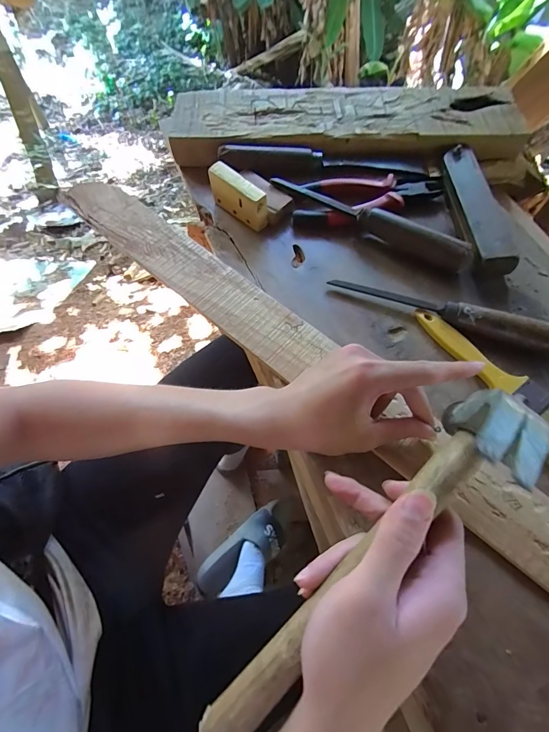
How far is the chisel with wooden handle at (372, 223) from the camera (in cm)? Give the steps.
Opposite edges: (270, 181), (471, 259)
Actual size across the view ≈ 24.7 cm
Size in pixels = sqrt((471 - 270)^2 + (259 - 181)^2) = 216 px
Focal length ≈ 360 px
Depth = focal length * actual size / size in pixels = 360 * 24.7 / 216 = 41.2 cm
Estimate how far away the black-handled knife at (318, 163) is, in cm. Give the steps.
Opposite edges: (220, 159), (421, 166)
Actual size across the view ≈ 25.2 cm
Size in pixels = sqrt((421 - 220)^2 + (166 - 159)^2) = 201 px
Depth = focal length * actual size / size in pixels = 360 * 25.2 / 201 = 45.1 cm
